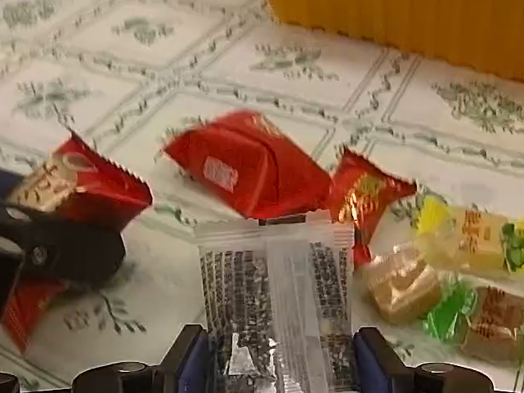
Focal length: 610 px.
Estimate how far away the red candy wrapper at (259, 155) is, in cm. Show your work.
Actual size ≈ 3.3 cm
Opposite edges: (224, 200), (280, 131)
Size in pixels = √((280 - 224)² + (200 - 131)²) = 89 px
Distance = focal length × actual size / size in pixels = 610 × 3.3 / 89 = 22.6 cm
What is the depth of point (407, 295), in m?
0.186
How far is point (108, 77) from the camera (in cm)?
31.5
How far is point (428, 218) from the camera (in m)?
0.217
